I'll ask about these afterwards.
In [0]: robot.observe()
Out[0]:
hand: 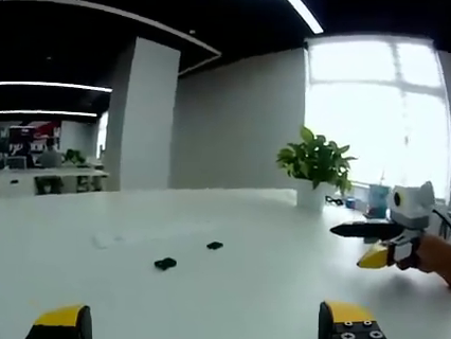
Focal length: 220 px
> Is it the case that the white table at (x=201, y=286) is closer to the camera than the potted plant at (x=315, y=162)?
yes
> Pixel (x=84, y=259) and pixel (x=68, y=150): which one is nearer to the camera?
Pixel (x=84, y=259) is nearer.
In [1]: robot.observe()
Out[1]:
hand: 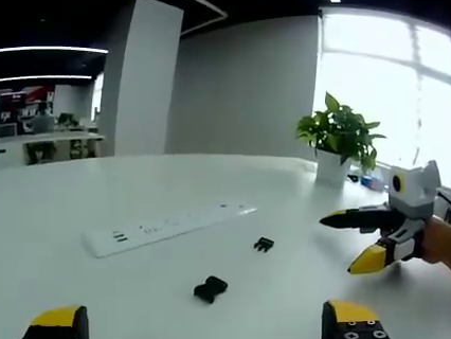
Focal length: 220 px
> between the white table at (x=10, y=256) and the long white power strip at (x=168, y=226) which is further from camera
That would be the long white power strip.
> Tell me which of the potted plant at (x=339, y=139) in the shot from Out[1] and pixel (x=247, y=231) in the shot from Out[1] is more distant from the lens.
I think the potted plant at (x=339, y=139) in the shot from Out[1].
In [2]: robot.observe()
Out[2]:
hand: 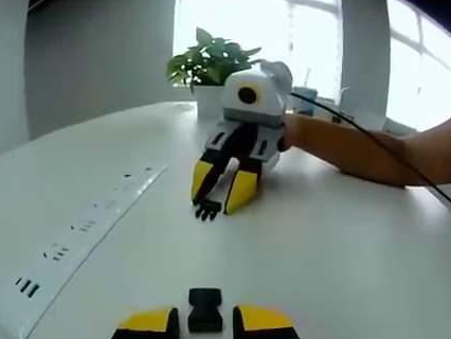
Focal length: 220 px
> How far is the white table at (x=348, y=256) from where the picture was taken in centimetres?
Somewhere near 17.4cm.
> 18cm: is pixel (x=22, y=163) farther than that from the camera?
yes
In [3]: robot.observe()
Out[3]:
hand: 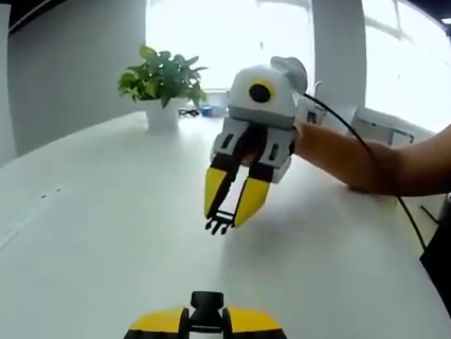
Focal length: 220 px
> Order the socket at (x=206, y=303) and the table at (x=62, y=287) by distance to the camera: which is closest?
The closer one is the socket.
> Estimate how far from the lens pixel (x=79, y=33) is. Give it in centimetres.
I'd say 189.0cm.
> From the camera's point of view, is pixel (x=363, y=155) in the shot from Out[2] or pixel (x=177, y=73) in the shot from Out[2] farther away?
Pixel (x=177, y=73) in the shot from Out[2] is deeper.
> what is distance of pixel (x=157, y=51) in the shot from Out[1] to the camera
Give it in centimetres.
Pixel (x=157, y=51) in the shot from Out[1] sits about 239.9cm away.
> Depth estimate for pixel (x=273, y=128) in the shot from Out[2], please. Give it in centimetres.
I'd estimate 28.5cm.
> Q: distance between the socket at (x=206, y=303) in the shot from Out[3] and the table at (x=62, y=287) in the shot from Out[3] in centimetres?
Approximately 15.9cm.
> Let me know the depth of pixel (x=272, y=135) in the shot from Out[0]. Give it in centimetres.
I'd say 269.4cm.
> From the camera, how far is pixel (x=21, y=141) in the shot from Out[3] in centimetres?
It's 186.1cm away.
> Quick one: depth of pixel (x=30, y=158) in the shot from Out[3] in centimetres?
Pixel (x=30, y=158) in the shot from Out[3] sits about 62.3cm away.
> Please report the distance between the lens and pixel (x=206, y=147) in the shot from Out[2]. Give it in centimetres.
Somewhere near 26.6cm.
